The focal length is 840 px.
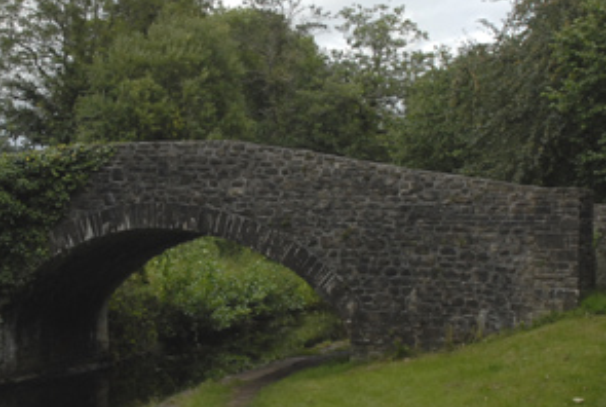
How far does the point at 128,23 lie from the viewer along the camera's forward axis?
3111cm

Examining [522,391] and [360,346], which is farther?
[360,346]

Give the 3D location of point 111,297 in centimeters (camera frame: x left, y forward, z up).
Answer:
(460, 2000, -225)

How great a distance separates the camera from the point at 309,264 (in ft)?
44.9

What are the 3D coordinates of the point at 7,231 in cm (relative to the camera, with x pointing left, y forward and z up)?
(534, 1494, -50)

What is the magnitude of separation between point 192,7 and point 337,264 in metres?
21.3

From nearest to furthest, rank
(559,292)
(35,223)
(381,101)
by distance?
(559,292)
(35,223)
(381,101)

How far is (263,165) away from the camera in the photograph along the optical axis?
13912mm

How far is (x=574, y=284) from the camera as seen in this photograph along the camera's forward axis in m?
12.3

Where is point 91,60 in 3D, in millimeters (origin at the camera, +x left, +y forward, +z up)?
(7669, 30381, 5161)

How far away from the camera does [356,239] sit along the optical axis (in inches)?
533

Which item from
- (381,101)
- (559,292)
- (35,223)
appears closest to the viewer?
(559,292)

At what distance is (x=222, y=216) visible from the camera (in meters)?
14.0

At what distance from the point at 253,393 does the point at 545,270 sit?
474cm

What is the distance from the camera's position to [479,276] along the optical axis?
1289 cm

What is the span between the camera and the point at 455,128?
23260 mm

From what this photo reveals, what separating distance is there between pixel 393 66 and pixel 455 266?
2890cm

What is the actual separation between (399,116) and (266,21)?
6736mm

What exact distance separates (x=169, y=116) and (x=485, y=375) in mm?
18052

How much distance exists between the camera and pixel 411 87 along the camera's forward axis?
1362 inches

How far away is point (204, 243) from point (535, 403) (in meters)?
17.0

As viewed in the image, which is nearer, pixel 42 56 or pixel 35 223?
pixel 35 223

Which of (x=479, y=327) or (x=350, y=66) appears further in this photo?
(x=350, y=66)
